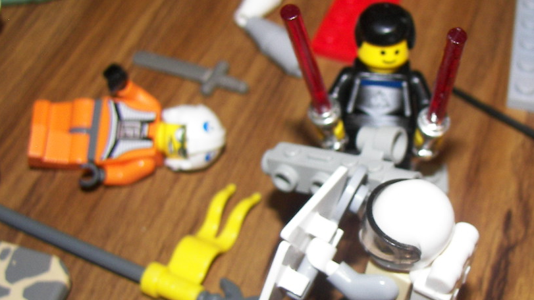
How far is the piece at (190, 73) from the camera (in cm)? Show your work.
Edges: (133, 57), (248, 88)
Actual size ≈ 3.0 cm
Size in the image = √((248 - 133)² + (88 - 57)²) = 119 px
Focal length ≈ 880 px
Depth = focal length × actual size / size in the image = 880 × 3.0 / 119 = 22.2 cm
